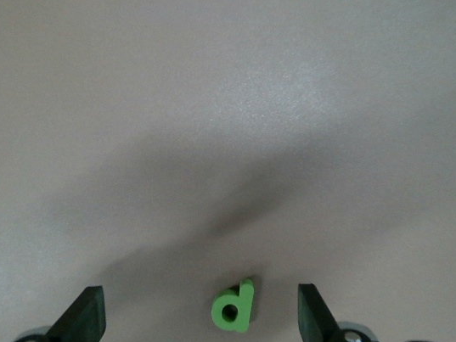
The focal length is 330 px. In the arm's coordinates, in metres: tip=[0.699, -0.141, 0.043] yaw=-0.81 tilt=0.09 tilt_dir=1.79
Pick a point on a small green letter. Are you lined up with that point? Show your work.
Small green letter: pixel (232, 306)
Going straight down, the gripper lands at: (211, 257)
Error right in the image ≈ 0.013 m
Error up in the image ≈ -0.033 m
Image right, in the arm's axes = (cos(yaw), sin(yaw)) = (cos(-0.81), sin(-0.81)) = (0.689, -0.724)
Image up, in the arm's axes = (-sin(yaw), cos(yaw)) = (0.724, 0.689)
Move = error right · image right + error up · image up = 0.013 · (0.689, -0.724) + (-0.033) · (0.724, 0.689) = (-0.015, -0.032) m
New position = tip + move = (0.699, -0.141) + (-0.015, -0.032) = (0.684, -0.173) m
Distance to move = √((-0.015)² + (-0.032)²) = 0.035 m
Lined up (within 0.02 m)? 0.035 ≥ 0.02, so no
